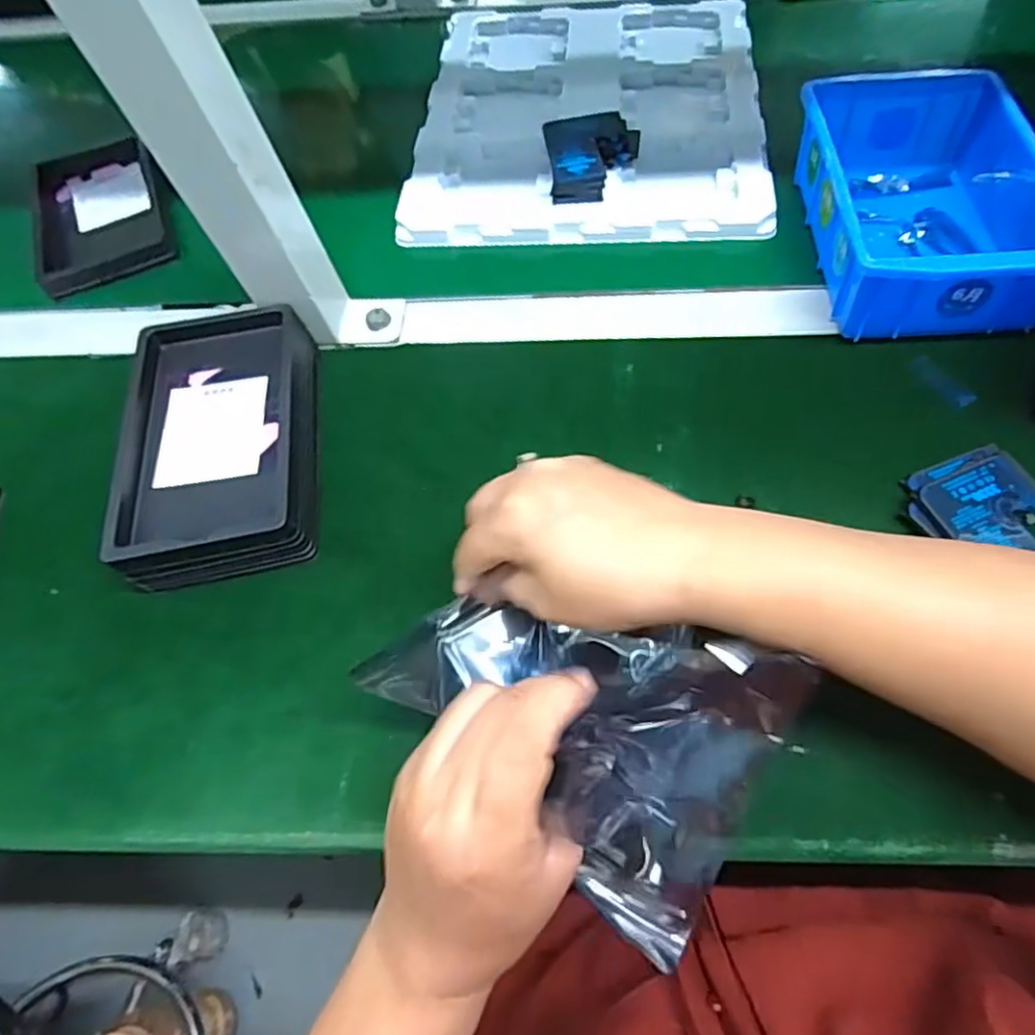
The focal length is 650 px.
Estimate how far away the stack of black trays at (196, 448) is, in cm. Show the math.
Edges: (206, 317), (204, 583)
Real span ≈ 15.3 cm
Span in pixels = √((206 - 204)² + (583 - 317)²) = 266 px
Depth = focal length × real span / span in pixels = 650 × 15.3 / 266 = 37.4 cm
